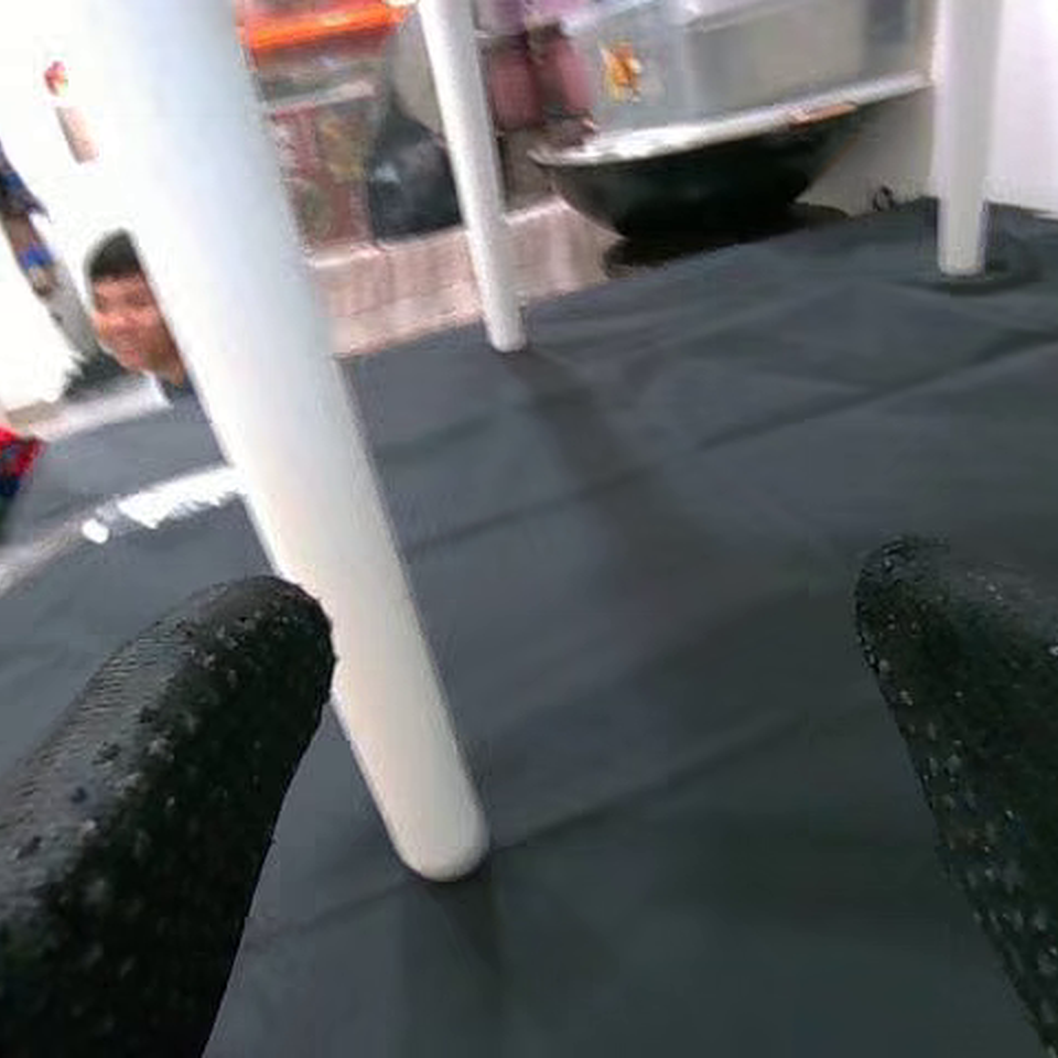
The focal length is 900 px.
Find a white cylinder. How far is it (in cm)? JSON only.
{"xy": [181, 131], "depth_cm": 15.3}
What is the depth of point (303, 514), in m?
0.192
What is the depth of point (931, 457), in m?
0.429
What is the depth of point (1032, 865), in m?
0.072
